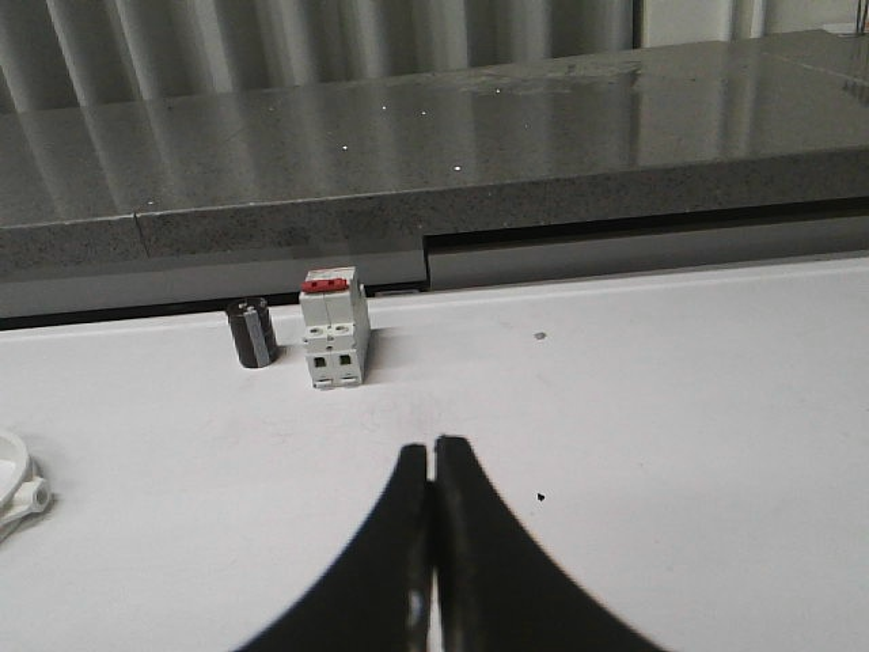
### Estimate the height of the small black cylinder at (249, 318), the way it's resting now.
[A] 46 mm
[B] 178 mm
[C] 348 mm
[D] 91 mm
[A] 46 mm

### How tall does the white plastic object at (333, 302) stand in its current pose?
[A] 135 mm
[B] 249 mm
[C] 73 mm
[C] 73 mm

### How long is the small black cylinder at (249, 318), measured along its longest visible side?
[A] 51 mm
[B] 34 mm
[A] 51 mm

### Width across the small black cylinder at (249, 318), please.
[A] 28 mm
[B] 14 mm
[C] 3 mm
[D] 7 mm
[A] 28 mm

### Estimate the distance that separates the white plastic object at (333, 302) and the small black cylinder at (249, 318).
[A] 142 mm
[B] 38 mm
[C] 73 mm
[C] 73 mm

